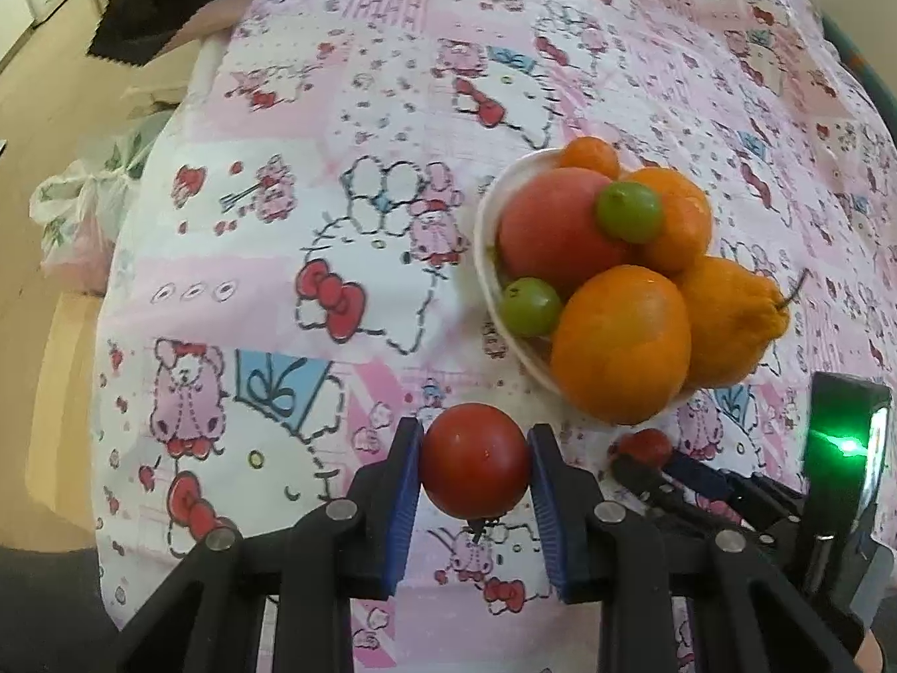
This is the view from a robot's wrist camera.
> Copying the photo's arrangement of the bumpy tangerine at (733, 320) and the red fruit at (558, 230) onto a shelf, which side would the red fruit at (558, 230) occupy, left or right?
left
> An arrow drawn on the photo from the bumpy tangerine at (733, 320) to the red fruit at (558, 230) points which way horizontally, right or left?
left
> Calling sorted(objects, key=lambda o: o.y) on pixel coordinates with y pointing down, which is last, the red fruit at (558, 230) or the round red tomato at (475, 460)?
the round red tomato
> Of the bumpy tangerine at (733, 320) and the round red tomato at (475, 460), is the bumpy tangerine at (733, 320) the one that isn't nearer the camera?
yes
